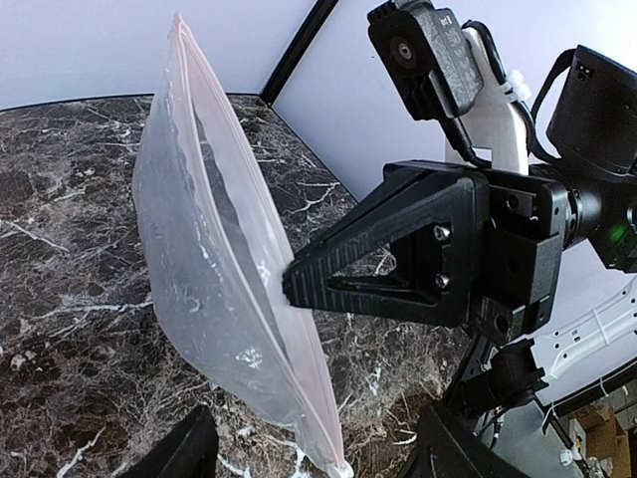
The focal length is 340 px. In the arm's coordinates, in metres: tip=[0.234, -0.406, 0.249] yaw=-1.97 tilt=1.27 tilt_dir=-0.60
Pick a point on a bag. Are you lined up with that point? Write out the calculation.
Bag: pixel (217, 249)
Going straight down, the gripper lands at: (172, 468)
Error right in the image ~ -0.039 m, ignoring height (the point only appears right of the landing spot because of the viewpoint)
Error up in the image ~ 0.055 m
Image right, in the arm's axes = (cos(yaw), sin(yaw)) = (cos(-1.97), sin(-1.97)) = (-0.389, -0.921)
Image up, in the arm's axes = (-sin(yaw), cos(yaw)) = (0.921, -0.389)
Move = error right * image right + error up * image up = -0.039 * (-0.389, -0.921) + 0.055 * (0.921, -0.389) = (0.066, 0.015) m
Goal = tip + move = (0.234, -0.406) + (0.066, 0.015) = (0.300, -0.391) m
Distance to move = sqrt(0.066**2 + 0.015**2) = 0.068 m
Lined up (within 0.02 m)? 0.068 >= 0.02, so no
